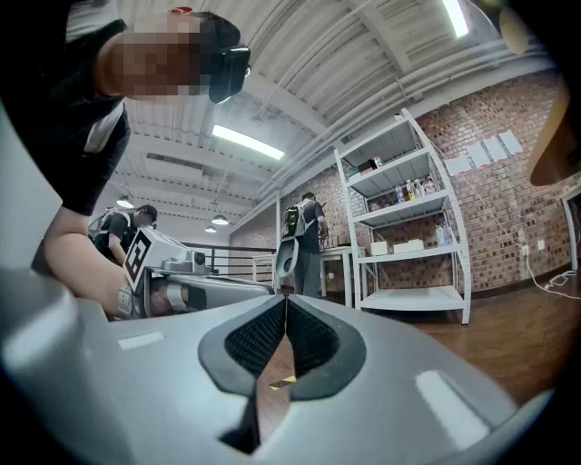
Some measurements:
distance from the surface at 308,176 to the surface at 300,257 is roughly 1.8 meters
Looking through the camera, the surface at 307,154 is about 2.1 meters away.
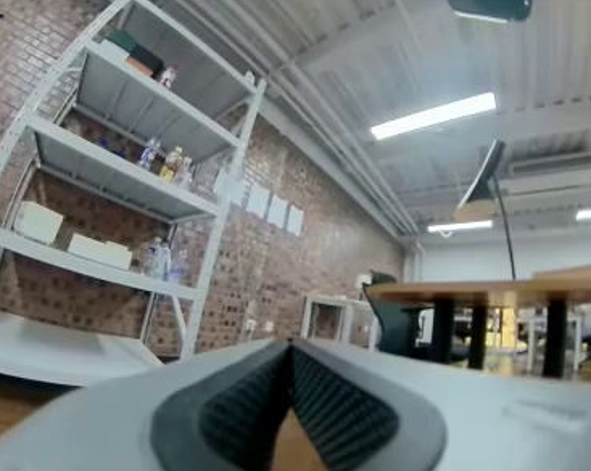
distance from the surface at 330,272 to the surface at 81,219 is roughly 2.4 meters
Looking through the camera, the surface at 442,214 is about 4.2 meters away.
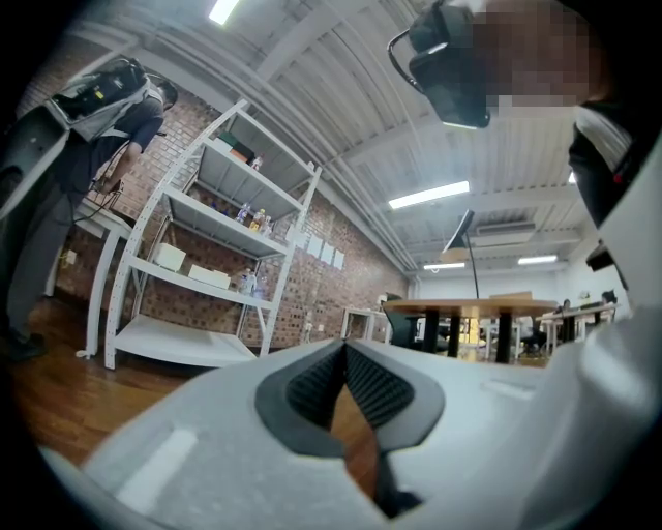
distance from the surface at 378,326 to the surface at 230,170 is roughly 3.1 meters
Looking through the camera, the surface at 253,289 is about 1.0 meters away.
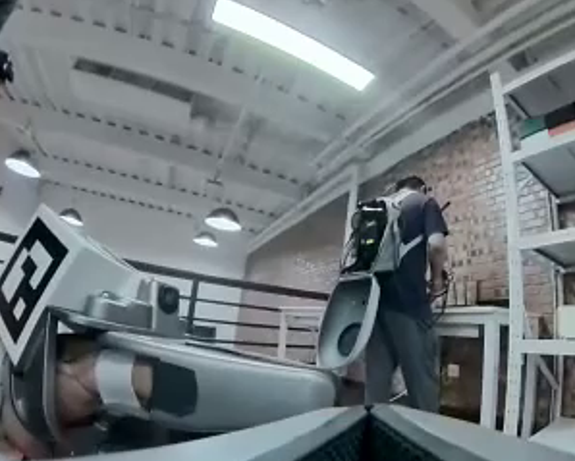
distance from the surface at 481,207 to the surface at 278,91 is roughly 2.0 meters
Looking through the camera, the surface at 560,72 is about 0.8 meters away.
